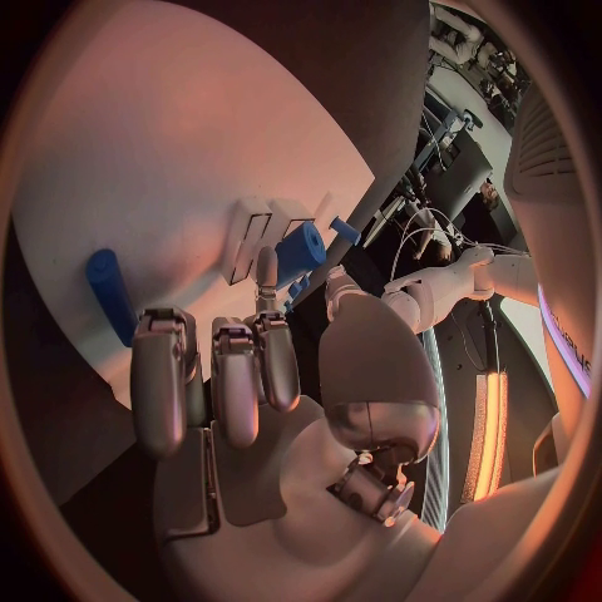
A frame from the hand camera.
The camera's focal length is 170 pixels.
Q: What is the distance between the camera and the spot at (228,236) (cm)? Use a full sentence.
A: Looking through the camera, the spot at (228,236) is about 10.5cm away.
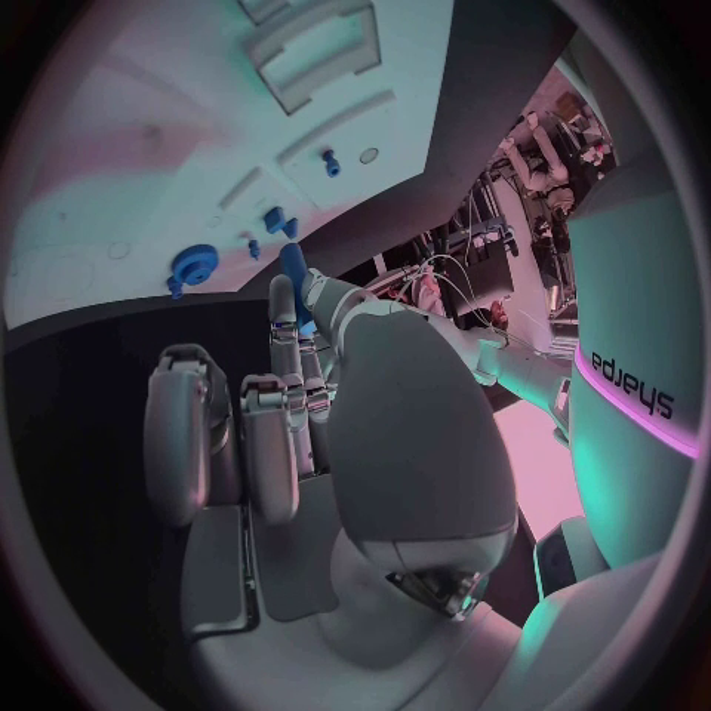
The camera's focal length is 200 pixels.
Q: What is the distance between the camera and the gear at (193,265) (cm)? Use a full sentence.
A: Looking through the camera, the gear at (193,265) is about 18.5cm away.
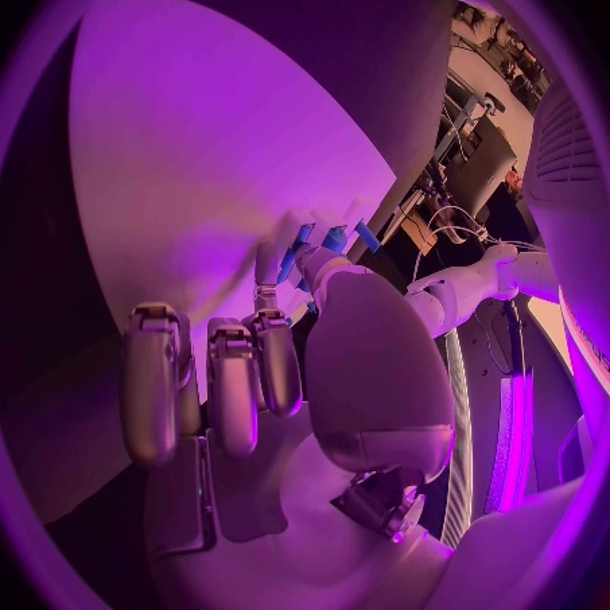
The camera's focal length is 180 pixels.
Q: What is the distance between the camera and the spot at (154,259) (cm)? Use a full sentence.
A: Looking through the camera, the spot at (154,259) is about 5.8cm away.
